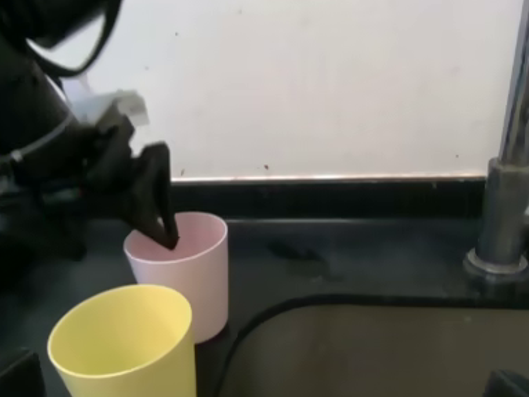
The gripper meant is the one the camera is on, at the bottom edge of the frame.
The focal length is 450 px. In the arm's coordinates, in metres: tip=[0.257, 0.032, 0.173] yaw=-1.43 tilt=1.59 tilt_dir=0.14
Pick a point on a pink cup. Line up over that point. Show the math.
Pink cup: pixel (195, 270)
Where the gripper would land: below the image
Error right in the image ≈ -0.058 m
Error up in the image ≈ 0.187 m
Image right, in the arm's axes = (cos(yaw), sin(yaw)) = (cos(-1.43), sin(-1.43)) = (0.140, -0.990)
Image up, in the arm's axes = (-sin(yaw), cos(yaw)) = (0.990, 0.140)
Move = error right * image right + error up * image up = -0.058 * (0.140, -0.990) + 0.187 * (0.990, 0.140) = (0.177, 0.084) m
Goal = tip + move = (0.257, 0.032) + (0.177, 0.084) = (0.434, 0.116) m
Length of the move = sqrt(0.177^2 + 0.084^2) = 0.196 m
Lined up before the move (within 0.02 m)? 0.196 >= 0.02, so no
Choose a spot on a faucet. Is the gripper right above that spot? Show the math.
Faucet: pixel (520, 136)
Where the gripper would land: below the image
Error right in the image ≈ 0.187 m
Error up in the image ≈ 0.266 m
Image right, in the arm's axes = (cos(yaw), sin(yaw)) = (cos(-1.43), sin(-1.43)) = (0.140, -0.990)
Image up, in the arm's axes = (-sin(yaw), cos(yaw)) = (0.990, 0.140)
Move = error right * image right + error up * image up = 0.187 * (0.140, -0.990) + 0.266 * (0.990, 0.140) = (0.290, -0.148) m
Goal = tip + move = (0.257, 0.032) + (0.290, -0.148) = (0.547, -0.116) m
Length of the move = sqrt(0.290^2 + (-0.148)^2) = 0.326 m
Lined up (within 0.02 m)? 0.326 >= 0.02, so no
